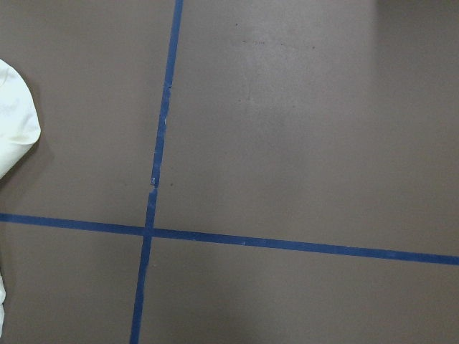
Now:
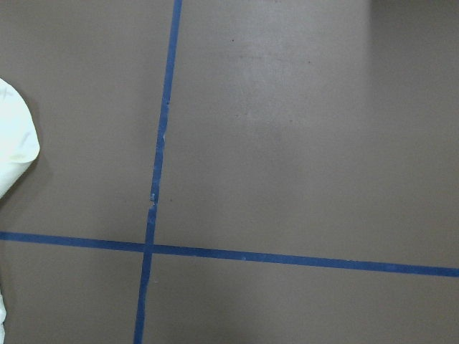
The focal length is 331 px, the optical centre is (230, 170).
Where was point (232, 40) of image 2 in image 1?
[236, 24]
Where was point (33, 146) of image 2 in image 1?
[34, 128]
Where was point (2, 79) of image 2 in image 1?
[4, 61]
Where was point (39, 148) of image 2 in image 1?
[40, 131]
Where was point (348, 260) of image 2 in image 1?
[348, 247]
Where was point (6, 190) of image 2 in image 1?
[6, 172]
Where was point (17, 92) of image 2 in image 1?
[19, 74]
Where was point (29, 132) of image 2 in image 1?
[30, 115]
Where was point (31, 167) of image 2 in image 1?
[31, 149]
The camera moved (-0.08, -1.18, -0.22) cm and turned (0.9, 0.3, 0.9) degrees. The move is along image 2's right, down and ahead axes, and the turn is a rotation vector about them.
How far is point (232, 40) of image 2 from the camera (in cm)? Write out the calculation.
Match in image 1: (236, 24)
Lens distortion: small
Without the rotation = (236, 24) rotated by (-0.9, -0.3, -0.9) degrees = (232, 30)
Disparity in y = 30 - 40 = -10 px
Pixels from centre = 30 - 170 = -140 px
Depth = (focal length · move down - pixels from centre · move ahead) / disparity = (331 · (-1.18) - (-140) · (-0.22)) / (-10) = (-390.58 - 30.8) / (-10) = -421.38 / (-10) = 42.1 cm
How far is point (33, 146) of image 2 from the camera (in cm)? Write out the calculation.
Match in image 1: (34, 128)
Lens distortion: small
Without the rotation = (34, 128) rotated by (-0.9, -0.3, -0.9) degrees = (31, 136)
Disparity in y = 136 - 146 = -10 px
Pixels from centre = 136 - 170 = -34 px
Depth = (focal length · move down - pixels from centre · move ahead) / disparity = (331 · (-1.18) - (-34) · (-0.22)) / (-10) = (-390.58 - 7.48) / (-10) = -398.06 / (-10) = 39.8 cm
